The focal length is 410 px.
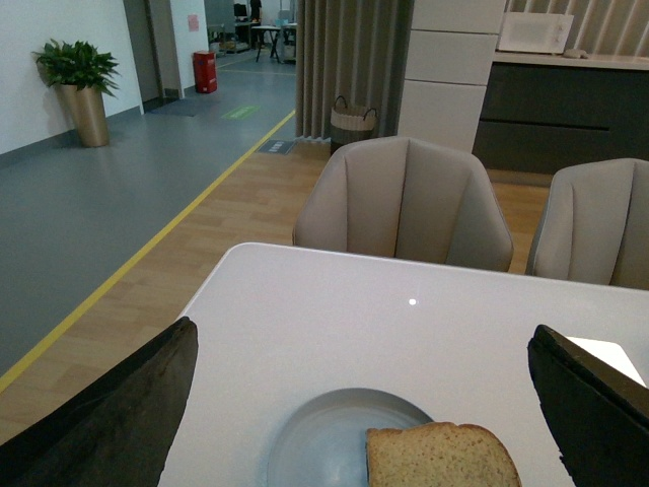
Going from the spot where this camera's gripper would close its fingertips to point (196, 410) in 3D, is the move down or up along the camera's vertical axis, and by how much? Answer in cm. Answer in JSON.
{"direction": "down", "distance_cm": 17.8}

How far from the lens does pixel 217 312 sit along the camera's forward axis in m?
0.665

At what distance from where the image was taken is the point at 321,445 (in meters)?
0.443

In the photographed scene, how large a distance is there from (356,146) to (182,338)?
2.743 feet

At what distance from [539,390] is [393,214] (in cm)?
84.5

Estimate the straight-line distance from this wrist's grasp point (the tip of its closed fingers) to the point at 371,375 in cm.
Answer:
47.3

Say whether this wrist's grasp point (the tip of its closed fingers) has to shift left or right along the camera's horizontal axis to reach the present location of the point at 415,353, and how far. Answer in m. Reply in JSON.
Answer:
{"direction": "right", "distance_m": 0.124}

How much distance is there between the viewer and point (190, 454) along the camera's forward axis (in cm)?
44.7

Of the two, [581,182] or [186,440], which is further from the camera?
[581,182]

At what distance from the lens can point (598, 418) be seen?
0.252ft

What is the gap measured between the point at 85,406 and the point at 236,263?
2.435 ft

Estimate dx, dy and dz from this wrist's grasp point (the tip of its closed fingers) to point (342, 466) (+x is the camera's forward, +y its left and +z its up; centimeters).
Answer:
(32.2, -1.1, -20.7)

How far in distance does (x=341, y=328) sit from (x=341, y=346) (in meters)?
0.042

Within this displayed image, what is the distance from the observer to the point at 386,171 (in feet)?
2.930

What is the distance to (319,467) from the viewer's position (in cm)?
42.3

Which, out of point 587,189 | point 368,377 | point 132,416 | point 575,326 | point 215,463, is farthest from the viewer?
point 587,189

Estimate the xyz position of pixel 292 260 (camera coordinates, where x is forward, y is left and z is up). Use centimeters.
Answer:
(81.3, 6.2, -2.3)

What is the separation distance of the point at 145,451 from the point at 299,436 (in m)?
0.408

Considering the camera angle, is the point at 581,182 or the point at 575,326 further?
the point at 581,182

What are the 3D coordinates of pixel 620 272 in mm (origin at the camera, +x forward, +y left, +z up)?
(853, -631, -50)

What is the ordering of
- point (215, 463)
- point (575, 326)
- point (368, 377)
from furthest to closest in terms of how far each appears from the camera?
point (575, 326) > point (368, 377) > point (215, 463)

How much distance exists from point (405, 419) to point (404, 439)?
0.047m

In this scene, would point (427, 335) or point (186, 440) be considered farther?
point (427, 335)

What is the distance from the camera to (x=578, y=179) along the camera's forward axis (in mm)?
823

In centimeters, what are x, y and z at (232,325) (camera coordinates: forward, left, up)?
(63.8, 14.3, -12.0)

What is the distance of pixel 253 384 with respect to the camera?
21.07 inches

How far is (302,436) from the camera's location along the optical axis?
450 millimetres
